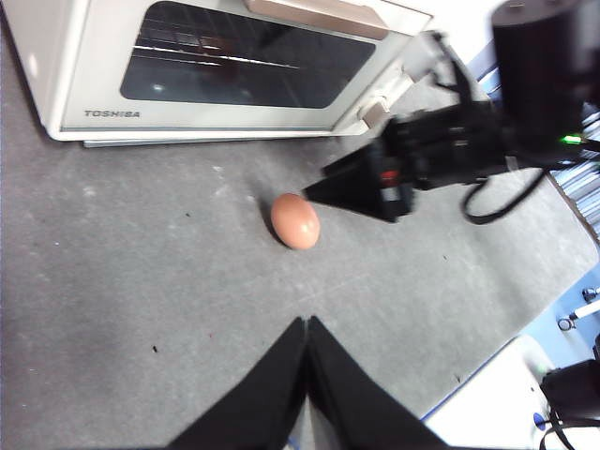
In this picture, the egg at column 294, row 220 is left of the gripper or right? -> Going by the photo, left.
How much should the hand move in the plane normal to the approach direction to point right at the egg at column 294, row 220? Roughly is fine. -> It's 0.01 meters left and 0.07 meters down.
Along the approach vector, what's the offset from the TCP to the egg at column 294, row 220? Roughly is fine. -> 0.28 meters ahead.
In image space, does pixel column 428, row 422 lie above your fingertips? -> No.
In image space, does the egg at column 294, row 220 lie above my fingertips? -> Yes.
